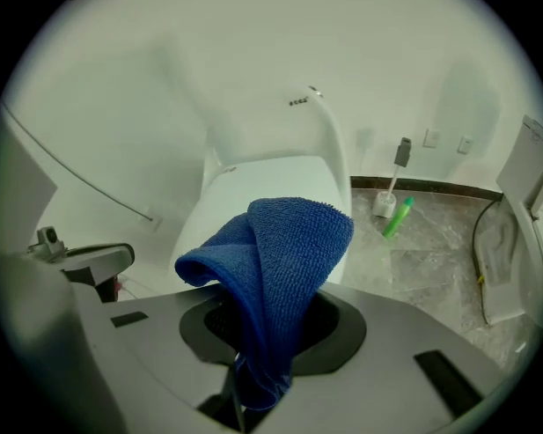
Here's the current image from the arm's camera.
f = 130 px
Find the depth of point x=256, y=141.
36.0 cm

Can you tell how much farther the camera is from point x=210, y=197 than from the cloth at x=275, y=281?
28.4 cm

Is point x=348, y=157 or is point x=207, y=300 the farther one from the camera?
point x=348, y=157

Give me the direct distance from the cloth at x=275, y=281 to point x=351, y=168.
80.2 cm

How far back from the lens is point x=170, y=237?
60.9 cm

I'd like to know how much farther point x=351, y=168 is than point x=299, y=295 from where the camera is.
59.2 cm

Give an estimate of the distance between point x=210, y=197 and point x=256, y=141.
21.1 cm

